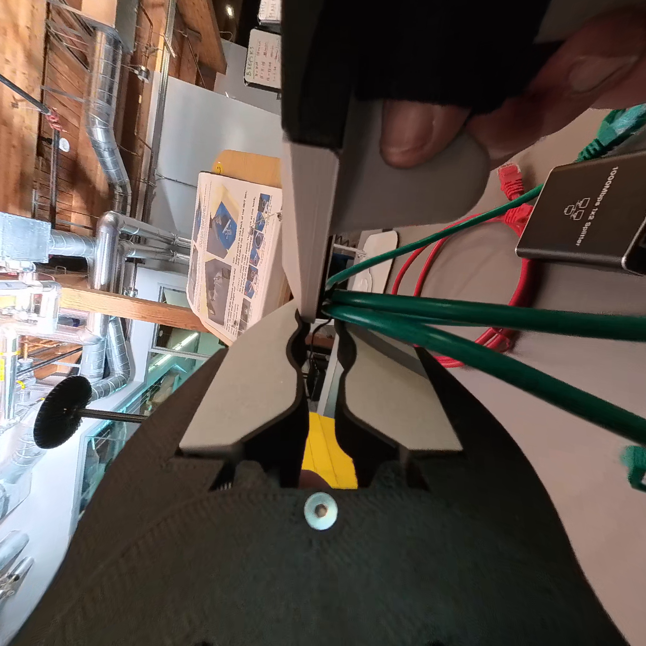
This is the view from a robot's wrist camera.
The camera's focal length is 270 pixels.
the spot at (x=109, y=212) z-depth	2.59m.
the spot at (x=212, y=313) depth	0.55m.
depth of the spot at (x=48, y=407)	1.44m.
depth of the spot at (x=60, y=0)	2.50m.
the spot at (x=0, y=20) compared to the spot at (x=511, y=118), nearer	The spot at (x=511, y=118).
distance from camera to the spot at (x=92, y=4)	2.28m.
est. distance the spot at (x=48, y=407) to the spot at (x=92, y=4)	3.28m.
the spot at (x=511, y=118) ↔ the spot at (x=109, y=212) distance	3.42m.
